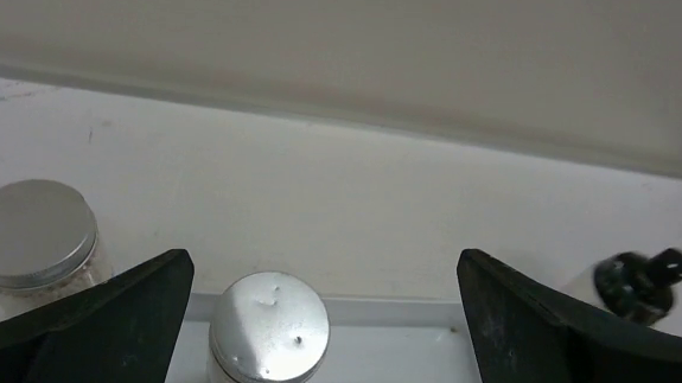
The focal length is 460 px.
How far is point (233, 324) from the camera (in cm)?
21.8
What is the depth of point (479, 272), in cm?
12.8
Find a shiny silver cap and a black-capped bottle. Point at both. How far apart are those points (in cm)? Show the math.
Shiny silver cap: pixel (271, 327), depth ≈ 22.2 cm
Black-capped bottle: pixel (629, 285), depth ≈ 35.3 cm
Difference across the image ≈ 25.7 cm
Depth difference = 35.3 − 22.2 = 13.1 cm
Total distance = √(difference across the image² + depth difference²) = √(25.7² + 13.1²) = 28.8 cm
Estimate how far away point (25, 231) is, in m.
0.222
